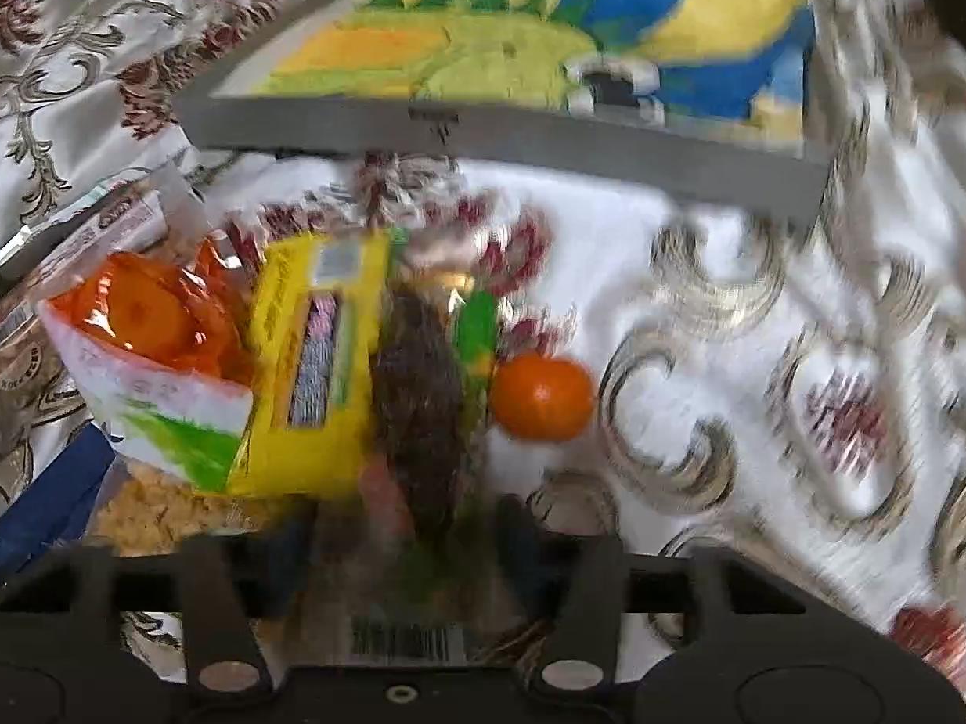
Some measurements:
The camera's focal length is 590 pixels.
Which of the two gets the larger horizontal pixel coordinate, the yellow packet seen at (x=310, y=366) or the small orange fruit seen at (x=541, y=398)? the small orange fruit
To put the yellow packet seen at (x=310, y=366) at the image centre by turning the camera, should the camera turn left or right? left
